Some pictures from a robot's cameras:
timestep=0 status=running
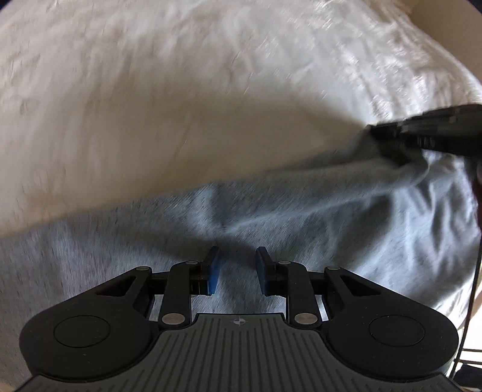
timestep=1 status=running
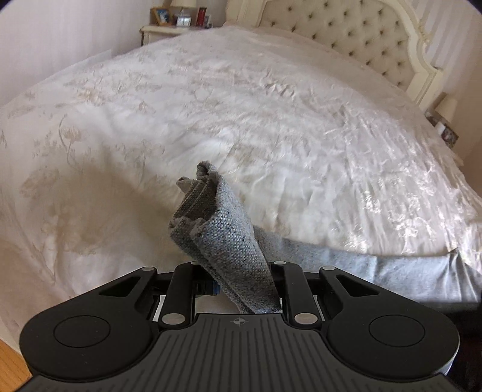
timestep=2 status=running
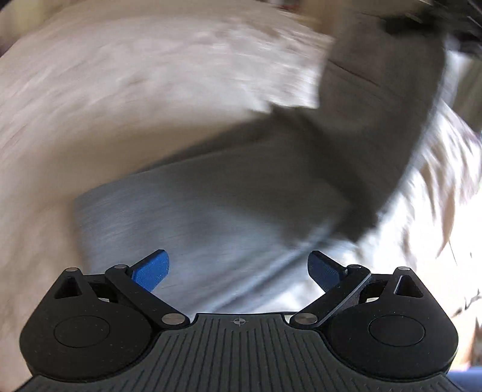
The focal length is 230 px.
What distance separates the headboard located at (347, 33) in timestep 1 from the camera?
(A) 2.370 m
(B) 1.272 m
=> (B)
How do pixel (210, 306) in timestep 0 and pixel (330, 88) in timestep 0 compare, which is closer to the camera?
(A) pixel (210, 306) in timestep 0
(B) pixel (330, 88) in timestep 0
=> (A)
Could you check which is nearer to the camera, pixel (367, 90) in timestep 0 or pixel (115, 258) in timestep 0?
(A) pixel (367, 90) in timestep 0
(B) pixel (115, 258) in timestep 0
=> (B)
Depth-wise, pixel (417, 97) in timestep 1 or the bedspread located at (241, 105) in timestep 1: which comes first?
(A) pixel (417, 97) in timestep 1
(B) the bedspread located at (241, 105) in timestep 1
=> (B)
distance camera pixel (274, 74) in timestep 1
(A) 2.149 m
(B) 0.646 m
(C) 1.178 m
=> (B)
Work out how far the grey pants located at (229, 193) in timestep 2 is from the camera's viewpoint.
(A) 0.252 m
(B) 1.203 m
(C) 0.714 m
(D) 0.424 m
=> (A)
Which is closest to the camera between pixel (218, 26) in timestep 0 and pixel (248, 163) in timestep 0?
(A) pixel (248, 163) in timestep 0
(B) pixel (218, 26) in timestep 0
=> (A)
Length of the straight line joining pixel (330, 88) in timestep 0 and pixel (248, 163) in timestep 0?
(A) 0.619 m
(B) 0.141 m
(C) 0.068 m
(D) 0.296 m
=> (B)
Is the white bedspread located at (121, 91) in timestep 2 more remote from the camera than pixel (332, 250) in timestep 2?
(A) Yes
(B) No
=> (A)
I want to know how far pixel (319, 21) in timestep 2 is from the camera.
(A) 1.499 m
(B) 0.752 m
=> (A)
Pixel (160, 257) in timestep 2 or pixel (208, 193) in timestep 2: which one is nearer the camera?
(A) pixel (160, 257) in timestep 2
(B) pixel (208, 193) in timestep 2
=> (A)
